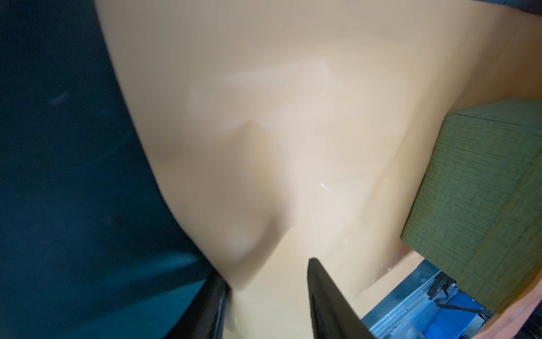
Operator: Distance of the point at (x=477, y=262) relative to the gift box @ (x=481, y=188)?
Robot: 51 millimeters
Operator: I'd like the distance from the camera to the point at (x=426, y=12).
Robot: 82 millimeters
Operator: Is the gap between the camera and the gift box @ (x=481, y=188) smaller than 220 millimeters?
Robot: Yes
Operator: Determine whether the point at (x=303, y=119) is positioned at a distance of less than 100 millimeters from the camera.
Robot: Yes
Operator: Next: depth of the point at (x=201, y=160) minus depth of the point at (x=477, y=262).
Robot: -68 millimeters
